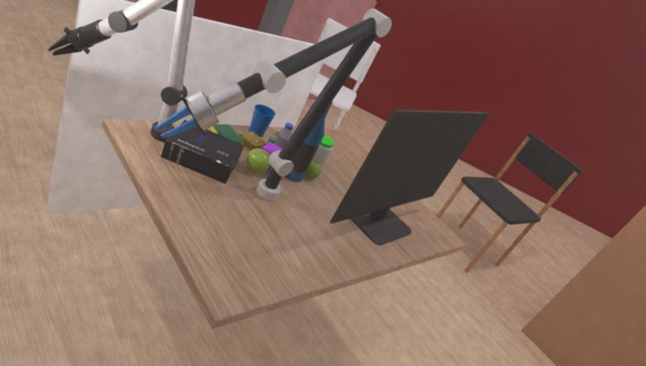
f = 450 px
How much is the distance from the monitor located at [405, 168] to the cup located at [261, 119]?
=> About 0.57 meters
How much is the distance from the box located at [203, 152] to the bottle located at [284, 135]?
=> About 0.35 meters
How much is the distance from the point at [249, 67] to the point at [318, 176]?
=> About 0.68 meters
